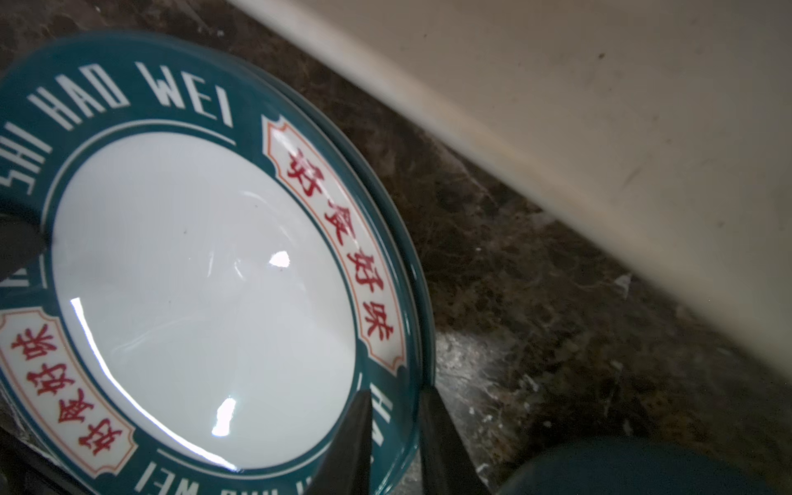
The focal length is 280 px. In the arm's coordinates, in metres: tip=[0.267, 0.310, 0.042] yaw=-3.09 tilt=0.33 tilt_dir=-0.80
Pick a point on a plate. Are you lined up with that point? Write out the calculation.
Plate: at (207, 313)
Where the gripper would land: (394, 397)
Error right in the picture ≈ -0.085 m
Error up in the picture ≈ 0.015 m
Picture right, in the arm's axes = (cos(yaw), sin(yaw)) = (cos(-3.09), sin(-3.09)) = (-0.999, -0.052)
Picture up, in the arm's axes = (-sin(yaw), cos(yaw)) = (0.052, -0.999)
Move = error right × picture right + error up × picture up = -0.085 × (-0.999, -0.052) + 0.015 × (0.052, -0.999) = (0.086, -0.011) m
Target = tip + move = (0.267, 0.310) + (0.086, -0.011) = (0.353, 0.299) m
Length of the move = √(0.086² + (-0.011)²) = 0.087 m
Lined up (within 0.02 m)? 0.087 ≥ 0.02, so no
